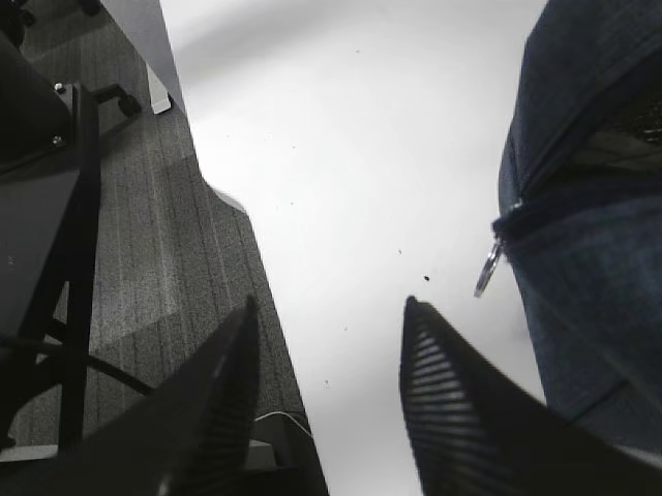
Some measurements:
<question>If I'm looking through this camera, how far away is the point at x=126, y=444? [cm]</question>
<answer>6.6 cm from the camera.</answer>
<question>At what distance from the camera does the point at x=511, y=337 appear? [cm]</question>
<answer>Depth: 24.5 cm.</answer>
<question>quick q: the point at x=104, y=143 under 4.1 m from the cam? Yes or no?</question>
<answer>yes</answer>
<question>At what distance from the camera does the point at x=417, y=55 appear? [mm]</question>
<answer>Roughly 384 mm.</answer>
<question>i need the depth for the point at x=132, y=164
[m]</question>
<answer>About 1.583 m.</answer>
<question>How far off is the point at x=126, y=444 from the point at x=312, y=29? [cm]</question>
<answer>Around 42.9 cm.</answer>
